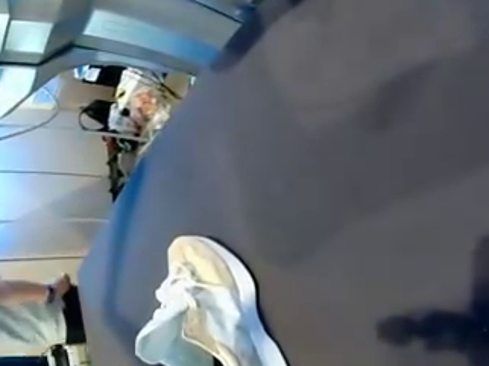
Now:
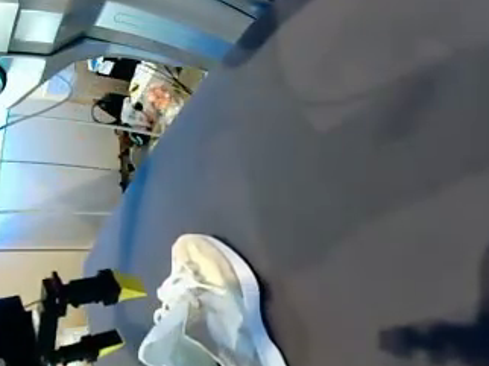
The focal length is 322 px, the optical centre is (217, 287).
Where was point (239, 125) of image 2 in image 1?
[229, 128]
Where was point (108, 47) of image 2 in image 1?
[96, 55]
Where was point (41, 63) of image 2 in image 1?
[32, 72]
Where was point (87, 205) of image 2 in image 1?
[77, 212]
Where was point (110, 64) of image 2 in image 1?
[96, 71]
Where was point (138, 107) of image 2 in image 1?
[125, 113]
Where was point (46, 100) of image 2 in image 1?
[34, 110]
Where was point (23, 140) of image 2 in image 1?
[12, 150]
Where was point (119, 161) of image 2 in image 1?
[108, 168]
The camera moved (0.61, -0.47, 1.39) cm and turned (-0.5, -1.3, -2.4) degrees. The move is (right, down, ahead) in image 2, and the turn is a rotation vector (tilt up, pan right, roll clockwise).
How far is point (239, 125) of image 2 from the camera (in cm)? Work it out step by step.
In image 1: (229, 128)
Lens distortion: too large to triangulate
Depth by eye ≈ 43.2 cm
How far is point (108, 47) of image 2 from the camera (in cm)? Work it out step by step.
In image 1: (96, 55)
Lens distortion: too large to triangulate
Depth by eye ≈ 65.8 cm
